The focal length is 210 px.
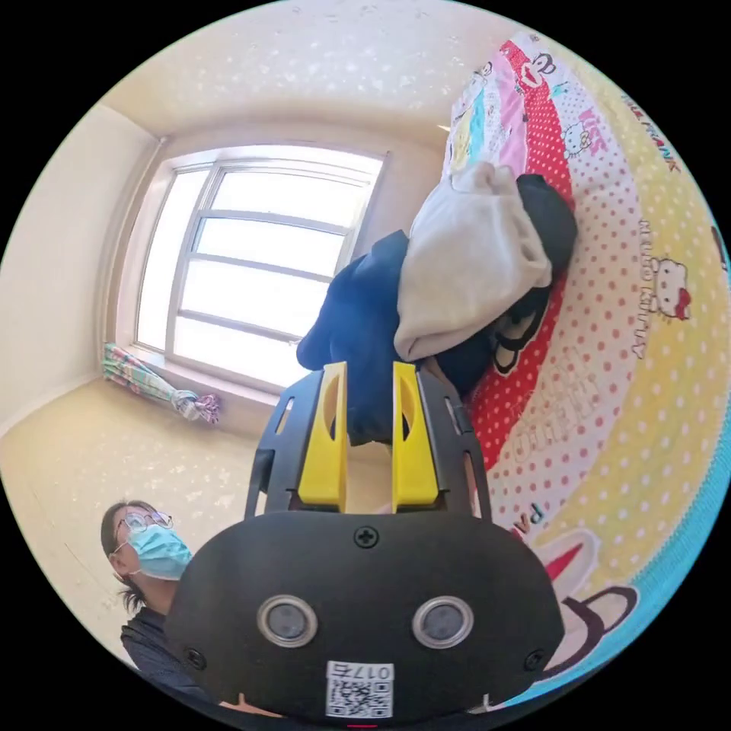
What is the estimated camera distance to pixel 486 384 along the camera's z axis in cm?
10.7

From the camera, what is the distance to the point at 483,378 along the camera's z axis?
113mm

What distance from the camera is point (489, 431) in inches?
3.71
